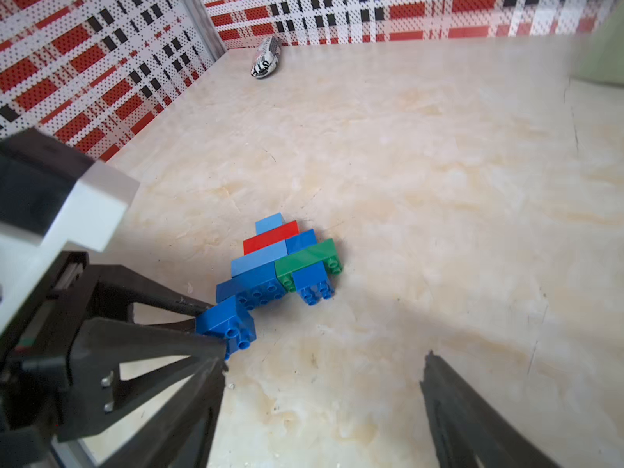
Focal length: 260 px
Of the two, the surface at (588, 364) and the surface at (495, 59), the farther is the surface at (495, 59).
Between the surface at (578, 427) and the surface at (77, 65), the object deeper in the scene is the surface at (77, 65).
The surface at (409, 96) has a depth from the camera of 40.9 cm.
The scene depth at the surface at (499, 41) is 42.3 cm.
The range from the camera to the surface at (475, 276) is 23.6 cm.
The surface at (588, 364) and the surface at (499, 41) are 47.0 cm apart.
The surface at (495, 59) lies at a distance from the surface at (77, 65) of about 77.2 cm.
